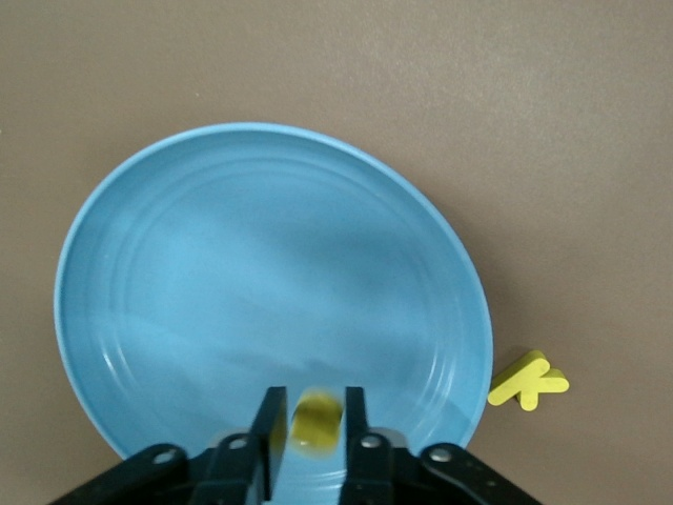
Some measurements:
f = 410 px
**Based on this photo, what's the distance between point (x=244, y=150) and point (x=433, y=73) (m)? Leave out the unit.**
0.084

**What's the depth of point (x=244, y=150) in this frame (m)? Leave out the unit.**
0.170

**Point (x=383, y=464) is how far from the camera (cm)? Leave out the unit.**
10.6

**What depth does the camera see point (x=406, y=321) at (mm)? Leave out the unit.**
191

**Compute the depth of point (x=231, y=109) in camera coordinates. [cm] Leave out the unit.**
18.0

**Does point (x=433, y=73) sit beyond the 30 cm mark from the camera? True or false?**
False

